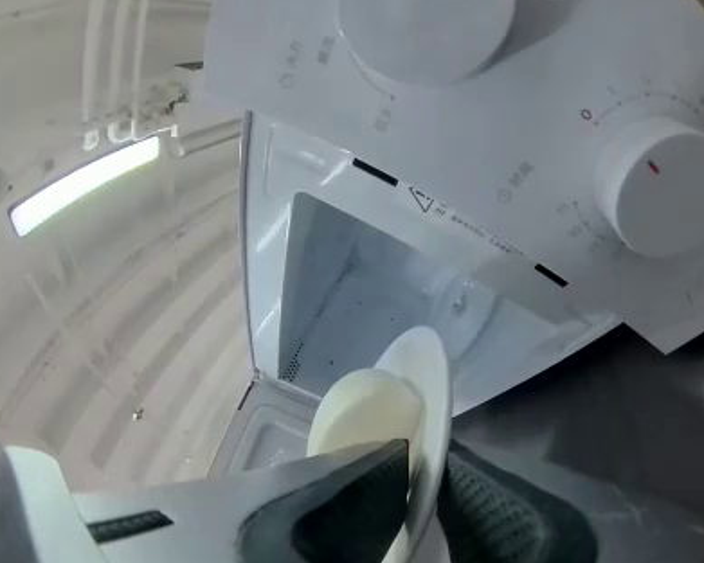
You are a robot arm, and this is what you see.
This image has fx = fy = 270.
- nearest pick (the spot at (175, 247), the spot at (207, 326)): The spot at (175, 247).
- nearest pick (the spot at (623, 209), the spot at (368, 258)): The spot at (623, 209).
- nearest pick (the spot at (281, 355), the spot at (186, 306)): The spot at (281, 355).
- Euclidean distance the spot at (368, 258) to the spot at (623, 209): 46.4cm.
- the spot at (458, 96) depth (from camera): 6.2cm.
